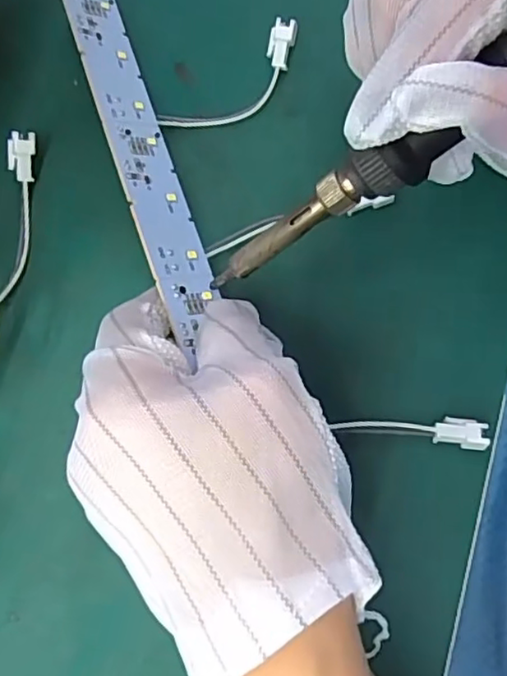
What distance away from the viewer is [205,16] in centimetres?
25.3

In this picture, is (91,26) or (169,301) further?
(91,26)

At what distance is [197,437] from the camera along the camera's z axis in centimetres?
16.0

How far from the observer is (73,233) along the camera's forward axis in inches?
9.75

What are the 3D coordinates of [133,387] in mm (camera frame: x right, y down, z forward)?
(-32, 12, 170)

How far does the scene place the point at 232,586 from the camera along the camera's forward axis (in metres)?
0.152

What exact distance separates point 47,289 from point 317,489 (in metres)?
0.142

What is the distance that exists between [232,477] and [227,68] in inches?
6.94

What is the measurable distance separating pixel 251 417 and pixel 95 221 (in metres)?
0.126

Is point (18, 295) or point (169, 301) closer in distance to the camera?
point (169, 301)

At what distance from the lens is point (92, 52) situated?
23.3 cm

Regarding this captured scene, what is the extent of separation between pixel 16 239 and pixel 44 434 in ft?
0.248

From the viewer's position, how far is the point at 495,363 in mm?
238

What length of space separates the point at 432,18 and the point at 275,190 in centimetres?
10.7

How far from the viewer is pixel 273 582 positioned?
149 millimetres

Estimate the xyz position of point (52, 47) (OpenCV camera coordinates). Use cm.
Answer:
(-8.5, -12.5, 25.6)

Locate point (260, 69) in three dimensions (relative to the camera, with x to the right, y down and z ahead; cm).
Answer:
(0.3, -11.3, 24.9)

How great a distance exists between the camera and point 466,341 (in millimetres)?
240

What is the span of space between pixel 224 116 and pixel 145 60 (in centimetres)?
4.0

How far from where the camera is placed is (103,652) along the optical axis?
0.757ft
